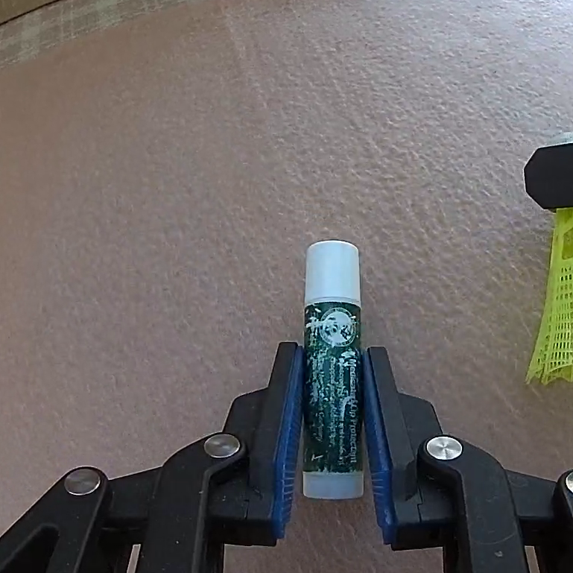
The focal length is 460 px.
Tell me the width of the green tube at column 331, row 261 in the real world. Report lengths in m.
0.014

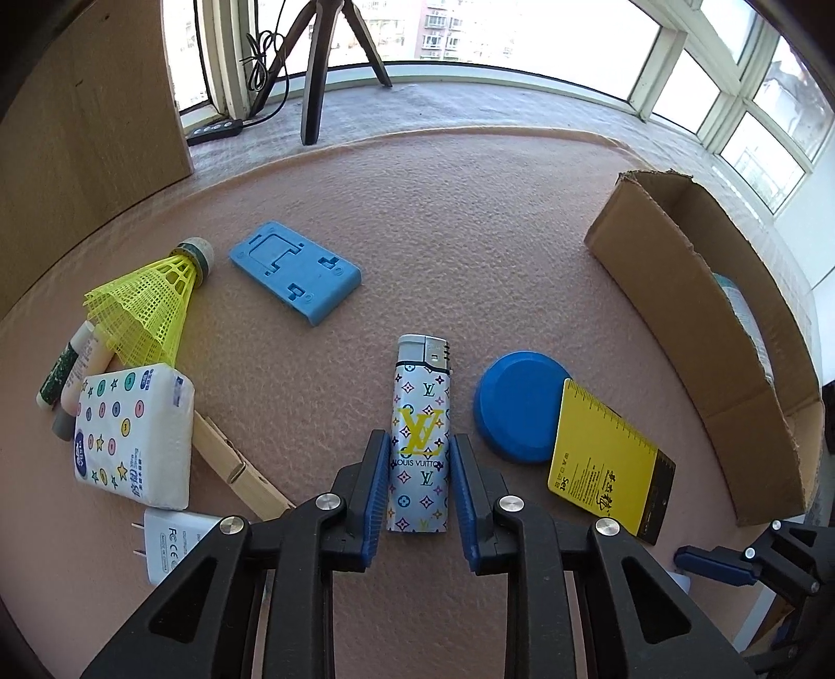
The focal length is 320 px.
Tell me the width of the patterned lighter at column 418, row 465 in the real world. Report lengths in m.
0.022

